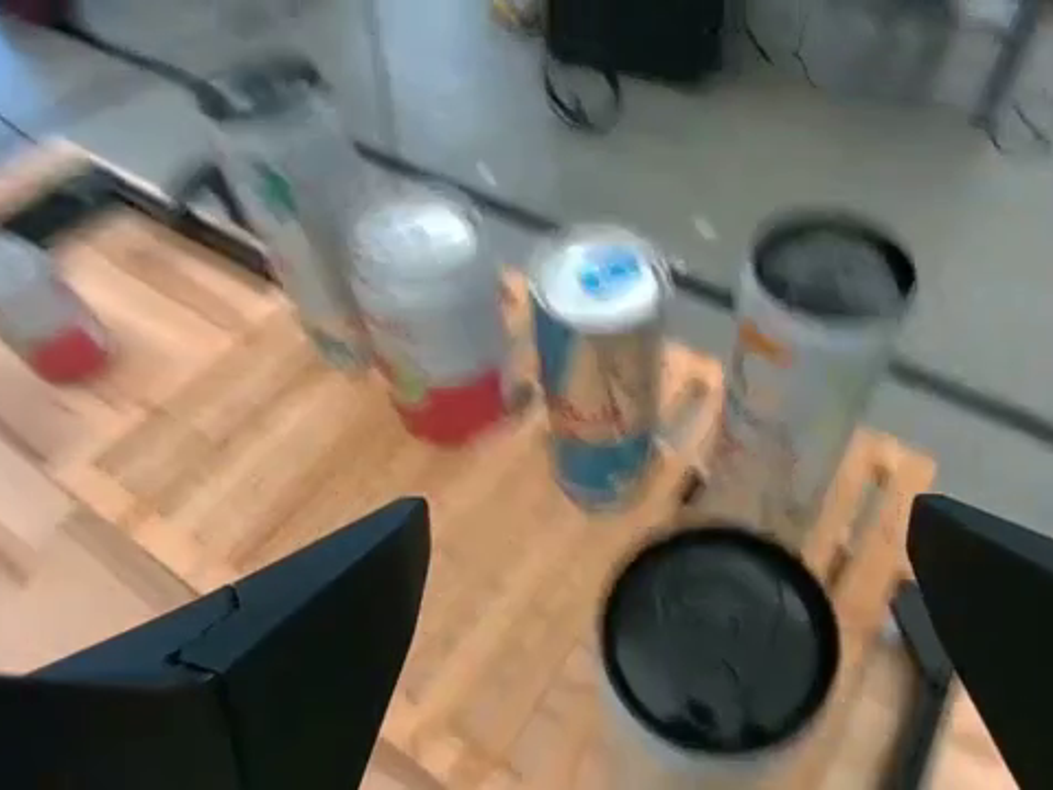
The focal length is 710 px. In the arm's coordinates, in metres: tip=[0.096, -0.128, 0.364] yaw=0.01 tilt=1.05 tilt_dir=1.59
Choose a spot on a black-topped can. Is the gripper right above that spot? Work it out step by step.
Black-topped can: pixel (720, 637)
Going straight down, the gripper lands at: (664, 659)
Error right in the picture: about 0.013 m
Error up in the picture: about 0.005 m
Picture right, in the arm's axes = (cos(yaw), sin(yaw)) = (cos(0.01), sin(0.01)) = (1.000, 0.010)
Picture up, in the arm's axes = (-sin(yaw), cos(yaw)) = (-0.010, 1.000)
Move = error right * picture right + error up * picture up = 0.013 * (1.000, 0.010) + 0.005 * (-0.010, 1.000) = (0.013, 0.005) m
Goal = tip + move = (0.096, -0.128) + (0.013, 0.005) = (0.109, -0.123) m
Distance to move = sqrt(0.013^2 + 0.005^2) = 0.014 m
Lined up (within 0.02 m)? 0.014 < 0.02, so yes
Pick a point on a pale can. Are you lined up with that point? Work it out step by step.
Pale can: pixel (828, 277)
Going straight down, the gripper lands at: (664, 659)
Error right in the picture: about 0.060 m
Error up in the picture: about 0.124 m
Picture right, in the arm's axes = (cos(yaw), sin(yaw)) = (cos(0.01), sin(0.01)) = (1.000, 0.010)
Picture up, in the arm's axes = (-sin(yaw), cos(yaw)) = (-0.010, 1.000)
Move = error right * picture right + error up * picture up = 0.060 * (1.000, 0.010) + 0.124 * (-0.010, 1.000) = (0.059, 0.125) m
Goal = tip + move = (0.096, -0.128) + (0.059, 0.125) = (0.155, -0.003) m
Distance to move = sqrt(0.059^2 + 0.125^2) = 0.138 m
Lined up (within 0.02 m)? 0.138 >= 0.02, so no
